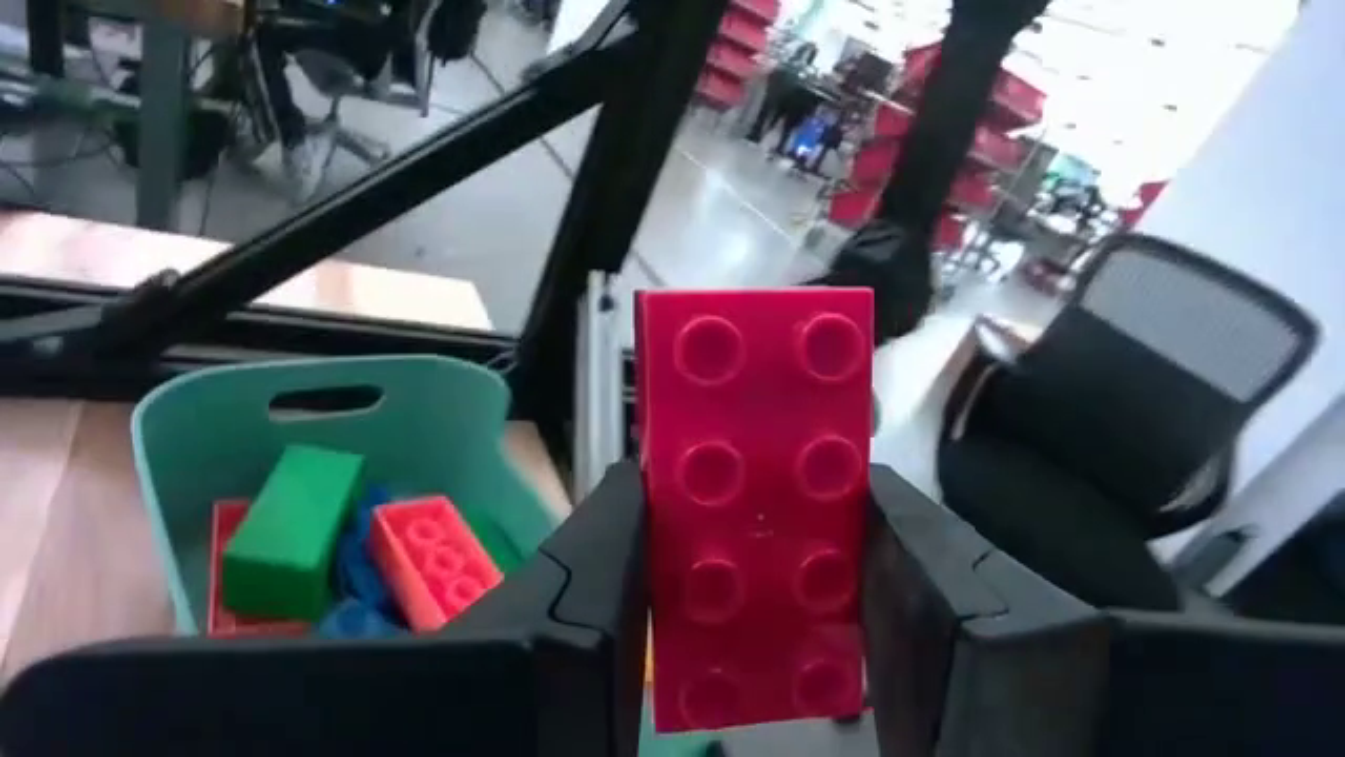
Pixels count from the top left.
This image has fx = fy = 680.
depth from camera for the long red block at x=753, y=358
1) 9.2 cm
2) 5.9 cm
1
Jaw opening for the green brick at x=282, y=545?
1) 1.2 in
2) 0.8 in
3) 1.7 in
1
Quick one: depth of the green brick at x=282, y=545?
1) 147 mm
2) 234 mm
2
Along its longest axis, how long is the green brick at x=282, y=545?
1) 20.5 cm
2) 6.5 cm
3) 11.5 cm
2
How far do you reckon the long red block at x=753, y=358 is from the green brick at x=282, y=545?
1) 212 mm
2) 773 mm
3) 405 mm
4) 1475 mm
1
